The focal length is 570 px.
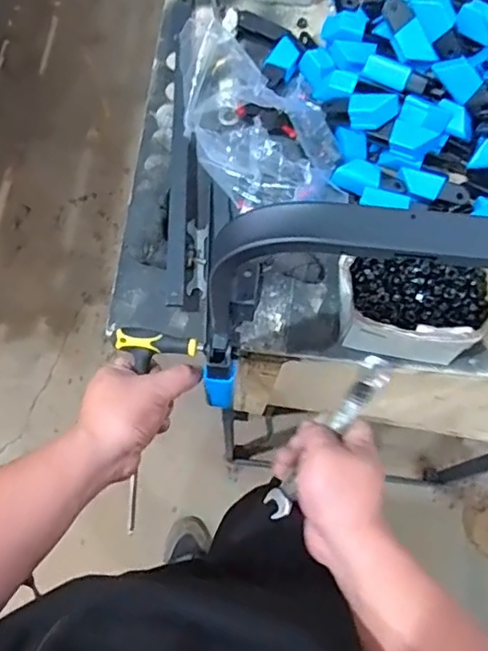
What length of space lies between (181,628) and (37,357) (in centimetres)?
124.9

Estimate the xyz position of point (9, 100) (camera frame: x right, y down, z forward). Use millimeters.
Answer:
(-732, -701, 1730)

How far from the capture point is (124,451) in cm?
46.5

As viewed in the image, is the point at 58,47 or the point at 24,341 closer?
the point at 24,341

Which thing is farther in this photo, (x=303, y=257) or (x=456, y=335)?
(x=303, y=257)

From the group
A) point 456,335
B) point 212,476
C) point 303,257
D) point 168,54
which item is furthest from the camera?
point 212,476

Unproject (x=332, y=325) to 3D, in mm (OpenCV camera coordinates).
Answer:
(105, -1, 669)

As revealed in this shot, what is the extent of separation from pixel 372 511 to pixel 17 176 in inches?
58.06

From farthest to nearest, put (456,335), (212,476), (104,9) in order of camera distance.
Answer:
1. (104,9)
2. (212,476)
3. (456,335)

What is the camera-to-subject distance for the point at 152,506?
4.333 feet

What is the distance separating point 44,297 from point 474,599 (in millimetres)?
1277

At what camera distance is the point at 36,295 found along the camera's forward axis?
1.495 metres

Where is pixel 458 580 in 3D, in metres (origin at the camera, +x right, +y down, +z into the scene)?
(0.495, 0.585, 1.337)

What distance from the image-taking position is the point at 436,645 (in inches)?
14.29

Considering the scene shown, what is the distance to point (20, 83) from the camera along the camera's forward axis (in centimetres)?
174.9

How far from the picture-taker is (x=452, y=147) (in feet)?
2.325

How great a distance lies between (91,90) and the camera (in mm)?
1723

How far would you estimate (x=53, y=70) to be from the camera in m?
1.714

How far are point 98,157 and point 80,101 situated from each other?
0.224 metres

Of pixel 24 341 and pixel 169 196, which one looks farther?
pixel 24 341

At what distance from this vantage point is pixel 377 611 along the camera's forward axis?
1.294ft

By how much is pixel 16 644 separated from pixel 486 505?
1.287 metres

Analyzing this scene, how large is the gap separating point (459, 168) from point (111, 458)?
1.807 ft
